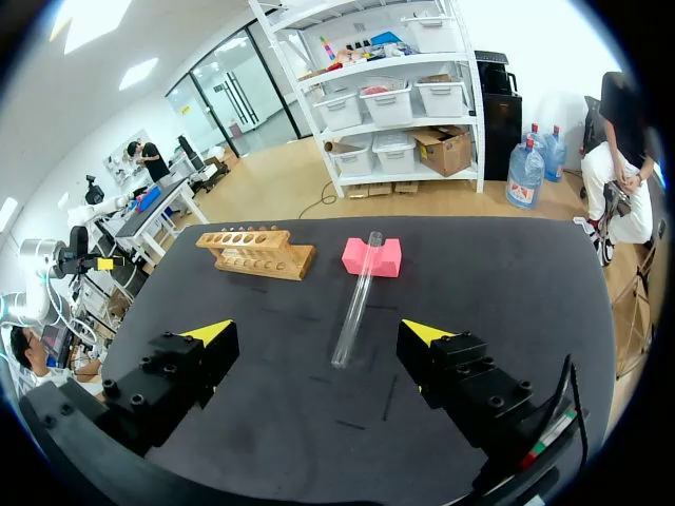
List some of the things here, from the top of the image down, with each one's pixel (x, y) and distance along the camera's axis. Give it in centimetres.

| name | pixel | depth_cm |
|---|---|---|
| white plastic bin | [440, 99] | 94.9 |
| white plastic bin | [390, 108] | 105.9 |
| white plastic bin | [340, 110] | 124.8 |
| white metal shelf | [420, 117] | 110.0 |
| white plastic bin | [394, 150] | 135.4 |
| cardboard box | [446, 150] | 117.3 |
| white plastic bin | [361, 161] | 153.9 |
| white metal shelf | [421, 173] | 141.1 |
| cardboard box | [401, 187] | 157.7 |
| cardboard box | [383, 188] | 166.6 |
| cardboard box | [357, 191] | 177.8 |
| wooden test tube rack | [270, 253] | 41.9 |
| pink block | [388, 264] | 29.7 |
| clear glass test tube | [351, 325] | 28.1 |

